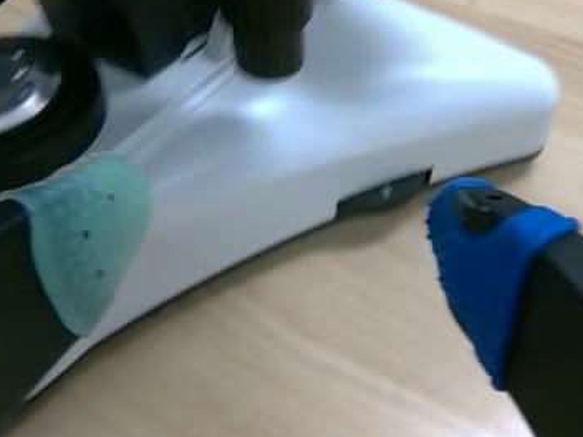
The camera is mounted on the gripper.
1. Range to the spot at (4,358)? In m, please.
~0.109 m.
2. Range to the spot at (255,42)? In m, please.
~0.182 m.
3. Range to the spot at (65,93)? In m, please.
~0.198 m.
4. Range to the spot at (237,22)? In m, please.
~0.179 m.
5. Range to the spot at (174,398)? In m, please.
~0.223 m.
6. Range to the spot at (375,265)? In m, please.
~0.255 m.
